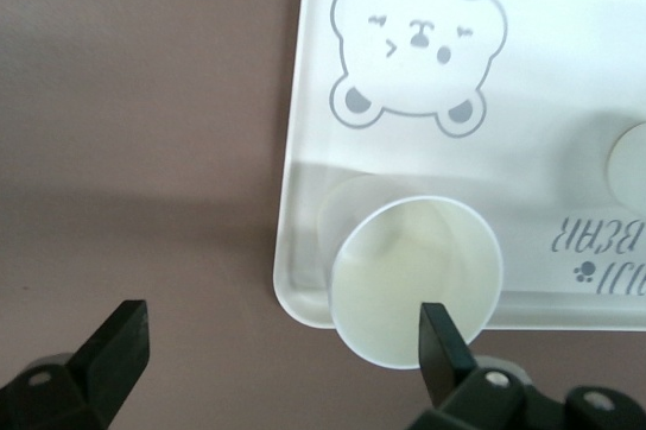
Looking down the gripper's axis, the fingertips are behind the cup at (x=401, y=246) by 10.8 cm.
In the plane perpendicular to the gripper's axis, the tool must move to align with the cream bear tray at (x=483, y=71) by 10.9 cm to the right and 10.0 cm up.
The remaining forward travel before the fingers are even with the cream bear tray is 10.9 cm.
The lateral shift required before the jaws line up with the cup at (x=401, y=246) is 6.3 cm to the right.
